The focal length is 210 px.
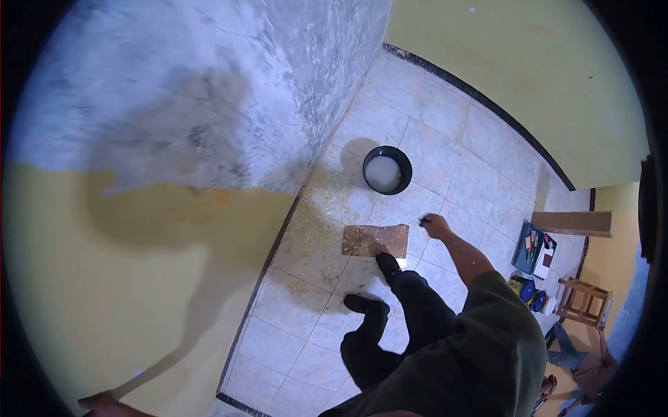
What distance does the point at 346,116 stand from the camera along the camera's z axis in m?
1.176

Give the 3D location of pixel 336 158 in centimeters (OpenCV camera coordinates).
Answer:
(3.9, -28.2, 117.0)

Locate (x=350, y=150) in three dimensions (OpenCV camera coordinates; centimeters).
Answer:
(11.8, -33.0, 117.4)

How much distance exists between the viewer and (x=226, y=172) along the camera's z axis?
384 mm

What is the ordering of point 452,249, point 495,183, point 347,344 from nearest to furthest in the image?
1. point 452,249
2. point 347,344
3. point 495,183

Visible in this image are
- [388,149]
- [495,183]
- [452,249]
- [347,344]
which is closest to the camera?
[452,249]

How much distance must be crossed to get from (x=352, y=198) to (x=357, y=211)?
0.249ft

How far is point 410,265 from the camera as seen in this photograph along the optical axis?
1136 millimetres

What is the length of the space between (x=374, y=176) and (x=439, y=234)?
54.0 centimetres

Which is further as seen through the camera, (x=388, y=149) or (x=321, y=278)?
(x=321, y=278)

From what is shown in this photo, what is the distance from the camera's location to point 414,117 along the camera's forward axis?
1.152 metres

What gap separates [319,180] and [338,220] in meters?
0.247

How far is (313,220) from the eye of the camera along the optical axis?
1.176 metres

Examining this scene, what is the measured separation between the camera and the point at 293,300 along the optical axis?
45.94 inches

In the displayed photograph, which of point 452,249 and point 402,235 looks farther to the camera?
point 402,235

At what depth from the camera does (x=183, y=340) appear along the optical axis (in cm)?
43.1

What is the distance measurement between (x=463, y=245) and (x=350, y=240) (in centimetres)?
74.2

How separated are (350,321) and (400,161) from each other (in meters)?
0.950

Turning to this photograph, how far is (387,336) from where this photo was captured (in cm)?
113.1

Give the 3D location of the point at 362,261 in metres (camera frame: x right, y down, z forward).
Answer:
(0.181, 0.295, 1.162)

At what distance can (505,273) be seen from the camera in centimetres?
107.4

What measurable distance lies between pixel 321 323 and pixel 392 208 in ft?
2.642

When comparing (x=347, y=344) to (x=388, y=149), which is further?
(x=388, y=149)
